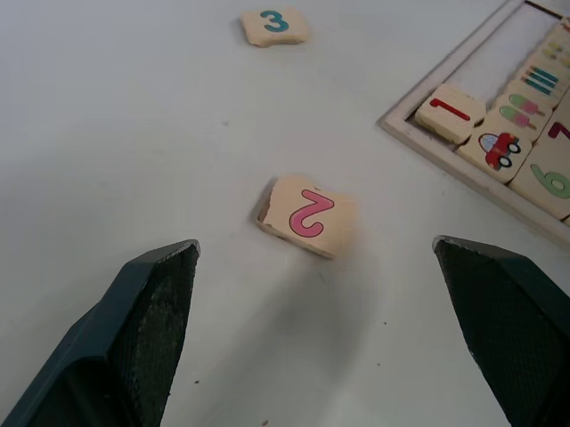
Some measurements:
Measured from the camera, the farther of point x=501, y=170 and point x=179, y=317 is point x=501, y=170.
Point x=323, y=193 sits 6 in from the camera.
In this photo, of point x=260, y=44 and point x=478, y=197, the more distant one is point x=260, y=44.
From where the picture was taken, point x=501, y=198 is about 6 in away.
Point x=501, y=198 lies at a distance from point x=179, y=317 of about 6 in.
